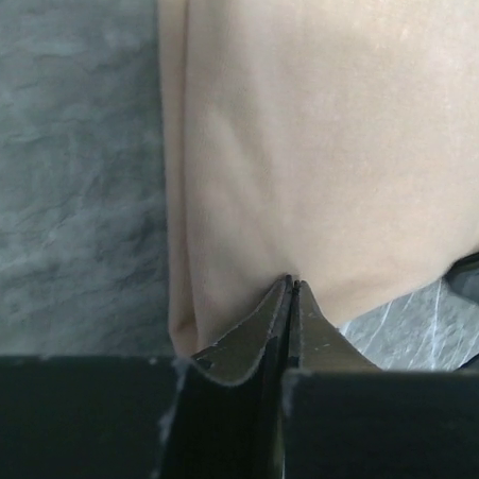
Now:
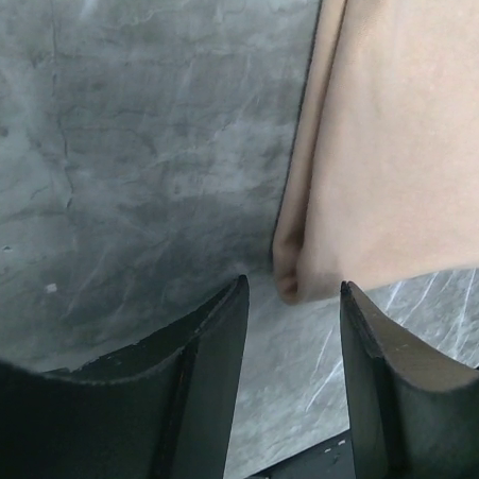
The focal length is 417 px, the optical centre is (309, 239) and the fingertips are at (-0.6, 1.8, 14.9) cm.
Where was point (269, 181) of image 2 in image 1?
[146, 263]
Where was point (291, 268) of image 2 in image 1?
[193, 349]
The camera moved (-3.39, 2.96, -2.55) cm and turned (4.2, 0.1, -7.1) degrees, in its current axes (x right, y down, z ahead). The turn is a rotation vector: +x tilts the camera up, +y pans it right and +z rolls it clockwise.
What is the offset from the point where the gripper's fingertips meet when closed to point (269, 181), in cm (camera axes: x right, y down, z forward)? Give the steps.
In image 1: (146, 263)
Lens distortion: small
With the camera's turn undone = (146, 263) rotated by (-4.2, -0.1, 7.1) degrees = (141, 273)
Parallax in x = 141 − 269 = -128 px
Pixels from centre = 141 − 309 = -168 px
Depth = (focal length × move right − pixels from centre × move ahead) ÷ parallax = (417 × (-3.39) − (-168) × (-2.55)) ÷ (-128) = (-1413.63 − 428.4) ÷ (-128) = -1842.03 ÷ (-128) = 14.4 cm
Right of the camera = (x − centre x) × depth ÷ focal length = (269 − 309) × 14.4 ÷ 417 = -1.4 cm
Down from the camera = (y − centre y) × depth ÷ focal length = (181 − 239) × 14.4 ÷ 417 = -2.0 cm
Offset = (right, down, depth) − fingertips = (-1.4, -2.0, 14.4) − (-0.6, 1.8, 14.9) = (-0.8, -3.8, -0.5) cm
Between the fingers? no
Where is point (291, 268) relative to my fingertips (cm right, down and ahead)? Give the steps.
In image 1: (193, 349)
Lens distortion: small
With the camera's turn undone = (193, 349) rotated by (-4.2, -0.1, 7.1) degrees = (175, 367)
Parallax in x = 175 − 291 = -116 px
Pixels from centre = 175 − 309 = -134 px
Depth = (focal length × move right − pixels from centre × move ahead) ÷ parallax = (417 × (-3.39) − (-134) × (-2.55)) ÷ (-116) = (-1413.63 − 341.7) ÷ (-116) = -1755.33 ÷ (-116) = 15.1 cm
Right of the camera = (x − centre x) × depth ÷ focal length = (291 − 309) × 15.1 ÷ 417 = -0.7 cm
Down from the camera = (y − centre y) × depth ÷ focal length = (268 − 239) × 15.1 ÷ 417 = 1.1 cm
Offset = (right, down, depth) − fingertips = (-0.7, 1.1, 15.1) − (-0.6, 1.8, 14.9) = (-0.1, -0.7, 0.2) cm
Between the fingers? maybe
